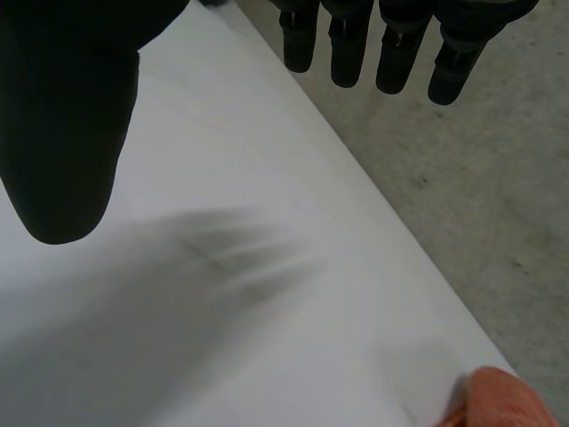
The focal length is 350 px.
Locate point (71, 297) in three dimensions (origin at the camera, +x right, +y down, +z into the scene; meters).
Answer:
(-0.097, 0.040, 0.161)

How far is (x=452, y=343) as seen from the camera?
447mm

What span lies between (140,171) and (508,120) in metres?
0.58

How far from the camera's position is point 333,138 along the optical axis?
0.68 m

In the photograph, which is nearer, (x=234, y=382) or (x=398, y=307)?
(x=234, y=382)

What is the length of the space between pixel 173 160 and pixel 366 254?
26.2 centimetres

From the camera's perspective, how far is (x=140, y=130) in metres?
0.27

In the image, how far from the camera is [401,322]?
0.38 m

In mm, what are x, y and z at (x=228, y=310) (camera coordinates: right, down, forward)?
(-34, 63, 222)

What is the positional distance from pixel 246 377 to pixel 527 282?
1.813 ft

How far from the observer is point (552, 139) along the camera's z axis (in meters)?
0.53

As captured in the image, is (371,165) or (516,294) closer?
(516,294)

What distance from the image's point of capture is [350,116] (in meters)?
0.71

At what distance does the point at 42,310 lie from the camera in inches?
5.87

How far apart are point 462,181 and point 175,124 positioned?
50.3 centimetres

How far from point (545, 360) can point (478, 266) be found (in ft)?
0.56

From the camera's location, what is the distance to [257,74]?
578 millimetres

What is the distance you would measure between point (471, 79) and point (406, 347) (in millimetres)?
470

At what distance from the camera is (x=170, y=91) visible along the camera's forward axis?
34.2cm

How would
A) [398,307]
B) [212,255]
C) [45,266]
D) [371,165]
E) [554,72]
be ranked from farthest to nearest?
[371,165] > [554,72] > [398,307] > [212,255] > [45,266]

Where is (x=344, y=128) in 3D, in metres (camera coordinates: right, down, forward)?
(0.129, -0.168, 0.716)

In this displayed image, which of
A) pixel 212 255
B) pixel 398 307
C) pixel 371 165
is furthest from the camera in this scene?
pixel 371 165

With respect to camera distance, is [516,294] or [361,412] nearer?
[361,412]
